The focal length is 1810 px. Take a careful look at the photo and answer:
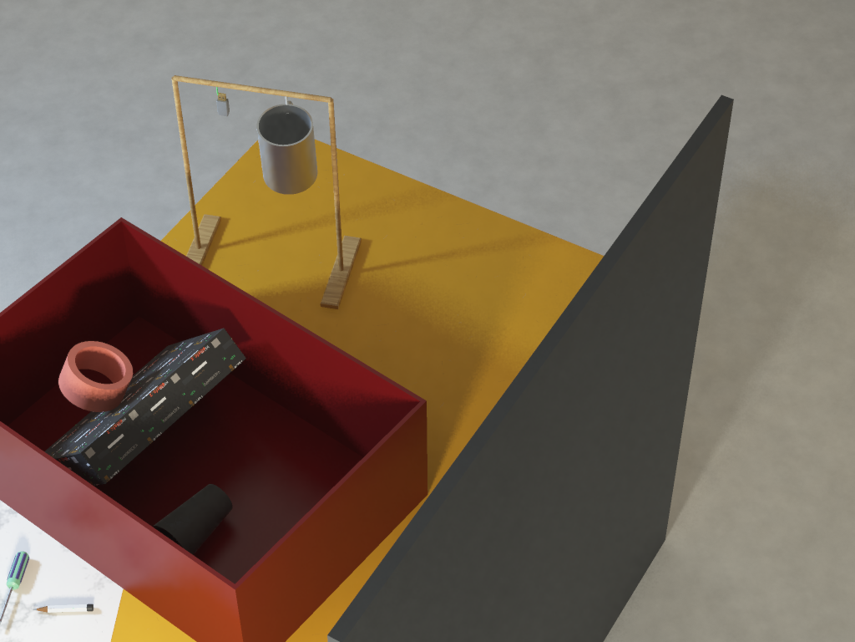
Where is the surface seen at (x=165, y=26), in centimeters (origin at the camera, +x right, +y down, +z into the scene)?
(-66.3, -74.5, 457.6)

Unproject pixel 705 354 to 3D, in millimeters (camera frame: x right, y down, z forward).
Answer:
(590, 70, 3826)

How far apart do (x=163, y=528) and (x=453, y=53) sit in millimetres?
2191

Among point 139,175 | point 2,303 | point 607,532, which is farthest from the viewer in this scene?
point 139,175

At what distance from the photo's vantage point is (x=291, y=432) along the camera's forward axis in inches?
109.51

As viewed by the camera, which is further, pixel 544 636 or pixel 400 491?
pixel 544 636

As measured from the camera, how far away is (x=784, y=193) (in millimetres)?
4152

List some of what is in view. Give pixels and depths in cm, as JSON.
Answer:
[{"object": "mug", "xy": [287, 148], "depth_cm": 270.9}, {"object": "pencil", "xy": [67, 608], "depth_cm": 256.2}]

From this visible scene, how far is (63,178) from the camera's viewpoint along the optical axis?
165.45 inches

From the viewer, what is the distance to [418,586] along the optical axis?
2.225m

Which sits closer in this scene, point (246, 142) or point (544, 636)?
point (544, 636)

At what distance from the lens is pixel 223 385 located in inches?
112.03

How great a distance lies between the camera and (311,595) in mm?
2534

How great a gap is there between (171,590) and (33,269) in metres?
1.686

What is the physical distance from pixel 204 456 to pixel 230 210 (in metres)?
0.538

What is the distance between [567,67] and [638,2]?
0.319 meters

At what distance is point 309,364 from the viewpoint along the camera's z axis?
268.1 cm

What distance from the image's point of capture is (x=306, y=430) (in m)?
2.783
